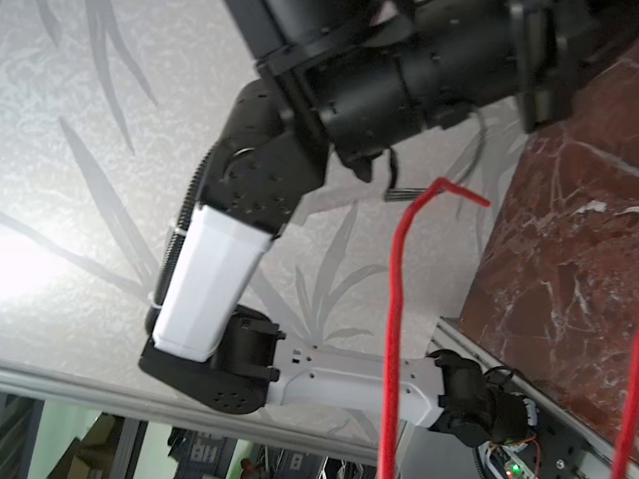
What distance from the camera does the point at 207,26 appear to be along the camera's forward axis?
71.2 cm

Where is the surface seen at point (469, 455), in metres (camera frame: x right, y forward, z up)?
(0.231, 0.582, -0.311)

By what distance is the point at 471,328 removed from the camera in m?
0.695

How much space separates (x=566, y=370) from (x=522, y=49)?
0.417 metres

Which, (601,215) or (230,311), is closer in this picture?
(230,311)

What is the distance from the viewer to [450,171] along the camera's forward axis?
78.4 cm

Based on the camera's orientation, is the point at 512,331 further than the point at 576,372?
Yes

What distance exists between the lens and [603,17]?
18.3 centimetres

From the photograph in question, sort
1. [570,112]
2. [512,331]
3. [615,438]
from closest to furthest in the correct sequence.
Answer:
[570,112], [615,438], [512,331]

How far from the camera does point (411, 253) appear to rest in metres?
0.794

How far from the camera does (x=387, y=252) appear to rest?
791 millimetres

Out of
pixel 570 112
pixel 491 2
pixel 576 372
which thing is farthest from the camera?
pixel 576 372

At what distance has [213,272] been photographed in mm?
316

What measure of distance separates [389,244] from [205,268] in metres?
0.523

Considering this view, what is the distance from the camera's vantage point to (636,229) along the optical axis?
441 millimetres

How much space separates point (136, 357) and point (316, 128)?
64.5 centimetres

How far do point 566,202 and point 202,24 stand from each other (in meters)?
0.605

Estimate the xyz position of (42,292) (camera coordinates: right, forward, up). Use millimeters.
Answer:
(-438, 723, -84)

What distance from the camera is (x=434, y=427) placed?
45.5 centimetres

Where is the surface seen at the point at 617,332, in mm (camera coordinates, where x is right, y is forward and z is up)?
(333, 417, -96)

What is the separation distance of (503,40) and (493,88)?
2.1 centimetres

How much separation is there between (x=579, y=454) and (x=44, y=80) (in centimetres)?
85.7

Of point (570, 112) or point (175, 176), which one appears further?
point (175, 176)
